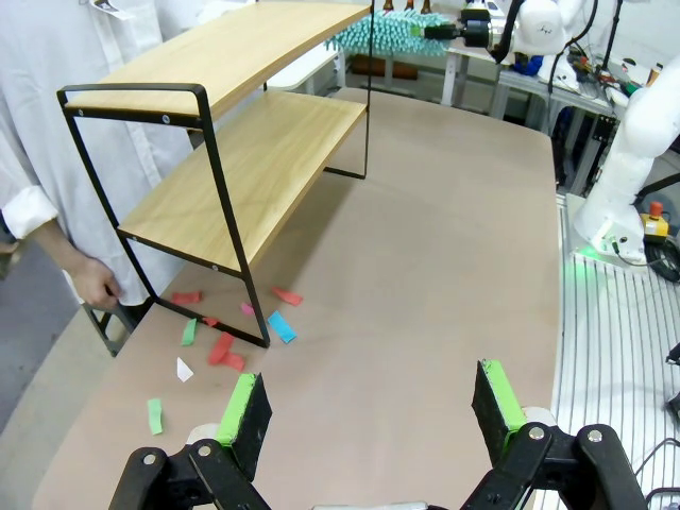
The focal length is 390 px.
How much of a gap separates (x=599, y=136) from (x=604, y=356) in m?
1.520

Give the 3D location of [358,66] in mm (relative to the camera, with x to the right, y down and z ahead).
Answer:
(112, -1699, 3069)

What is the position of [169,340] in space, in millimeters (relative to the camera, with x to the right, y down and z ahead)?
(-254, 113, 512)

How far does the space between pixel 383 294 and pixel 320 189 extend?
0.269 meters

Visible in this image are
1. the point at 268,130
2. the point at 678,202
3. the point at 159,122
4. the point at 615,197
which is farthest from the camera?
the point at 678,202

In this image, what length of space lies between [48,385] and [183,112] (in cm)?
163.6

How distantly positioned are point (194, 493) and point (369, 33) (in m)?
0.854

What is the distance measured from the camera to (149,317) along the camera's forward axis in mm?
538

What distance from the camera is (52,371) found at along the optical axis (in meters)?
1.282

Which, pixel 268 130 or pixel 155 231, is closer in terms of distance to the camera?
pixel 155 231

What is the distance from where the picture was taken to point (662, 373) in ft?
1.967

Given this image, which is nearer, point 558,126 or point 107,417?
point 107,417

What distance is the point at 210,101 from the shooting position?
265 mm

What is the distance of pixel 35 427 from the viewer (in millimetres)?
1108

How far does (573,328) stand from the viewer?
0.690 metres

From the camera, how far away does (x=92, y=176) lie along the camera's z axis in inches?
14.77

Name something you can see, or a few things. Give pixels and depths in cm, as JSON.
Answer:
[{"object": "shelf", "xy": [245, 159], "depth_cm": 52.2}]

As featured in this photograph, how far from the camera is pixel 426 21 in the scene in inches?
28.53
